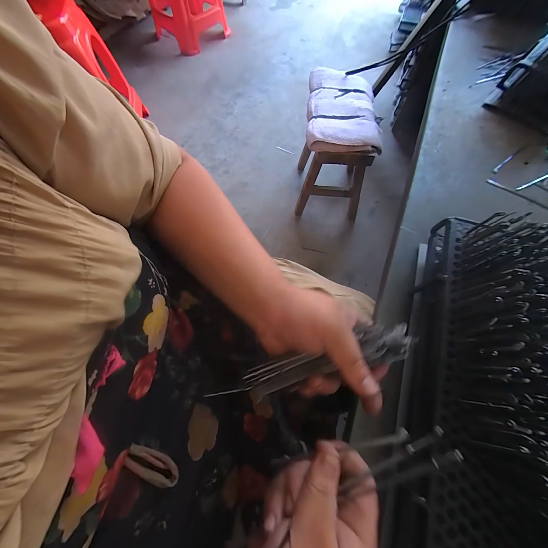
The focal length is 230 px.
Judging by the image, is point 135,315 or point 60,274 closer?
point 60,274

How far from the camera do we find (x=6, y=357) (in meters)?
0.107

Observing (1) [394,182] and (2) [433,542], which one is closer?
(2) [433,542]

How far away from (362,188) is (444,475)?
0.839m

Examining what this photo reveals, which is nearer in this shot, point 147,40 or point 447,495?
point 447,495

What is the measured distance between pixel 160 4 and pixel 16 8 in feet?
5.997

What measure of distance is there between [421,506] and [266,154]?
1268mm

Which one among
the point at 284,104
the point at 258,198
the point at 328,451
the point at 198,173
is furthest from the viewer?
the point at 284,104

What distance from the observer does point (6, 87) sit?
0.108 meters

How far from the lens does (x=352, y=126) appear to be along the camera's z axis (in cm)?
73.2

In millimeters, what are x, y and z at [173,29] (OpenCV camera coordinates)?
(-567, -1377, 1310)

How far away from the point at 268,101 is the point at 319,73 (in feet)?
1.802

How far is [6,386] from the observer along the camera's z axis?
0.353 ft

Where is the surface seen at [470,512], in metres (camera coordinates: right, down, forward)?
(0.156, 0.190, 0.185)

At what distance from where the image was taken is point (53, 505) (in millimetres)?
131

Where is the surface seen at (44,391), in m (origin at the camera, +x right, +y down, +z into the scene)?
(-0.120, 0.062, 0.122)

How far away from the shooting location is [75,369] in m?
0.135

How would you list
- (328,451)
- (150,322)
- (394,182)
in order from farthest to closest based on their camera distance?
(394,182) > (150,322) > (328,451)

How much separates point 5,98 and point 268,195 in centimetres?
107.0

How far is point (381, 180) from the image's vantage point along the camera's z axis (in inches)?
33.00

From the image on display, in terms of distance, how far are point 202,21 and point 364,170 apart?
1.408 meters

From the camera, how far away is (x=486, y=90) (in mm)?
503

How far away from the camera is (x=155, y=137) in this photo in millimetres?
227
